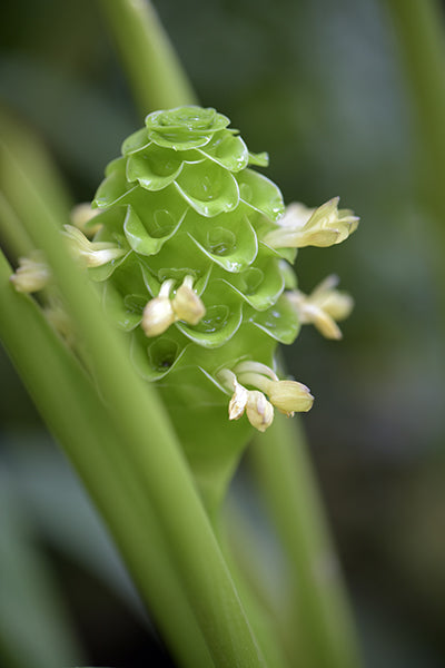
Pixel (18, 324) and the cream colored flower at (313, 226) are 92 mm apart.
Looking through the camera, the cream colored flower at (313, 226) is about 292 mm away.
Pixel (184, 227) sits 283 mm from the camera.
